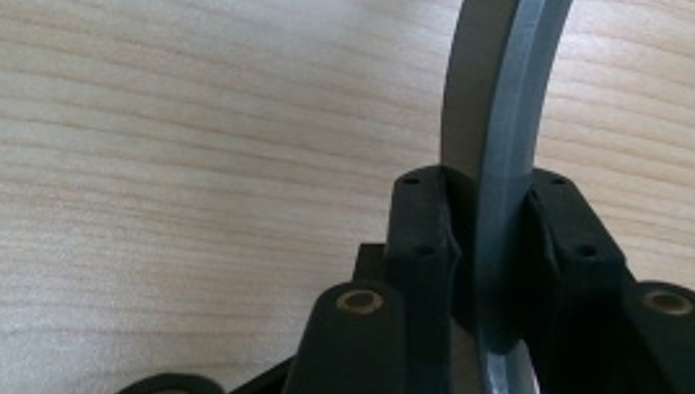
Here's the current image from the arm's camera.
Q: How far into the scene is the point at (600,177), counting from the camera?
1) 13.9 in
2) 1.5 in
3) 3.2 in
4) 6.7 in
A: 4)
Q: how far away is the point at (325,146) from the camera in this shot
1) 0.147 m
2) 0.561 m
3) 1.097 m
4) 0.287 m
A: 1)
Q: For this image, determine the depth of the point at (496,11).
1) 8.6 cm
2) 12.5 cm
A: 1)
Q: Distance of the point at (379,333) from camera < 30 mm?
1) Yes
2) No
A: 2)
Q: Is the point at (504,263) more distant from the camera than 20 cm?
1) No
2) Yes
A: 1)
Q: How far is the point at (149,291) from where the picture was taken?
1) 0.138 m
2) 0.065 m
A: 1)
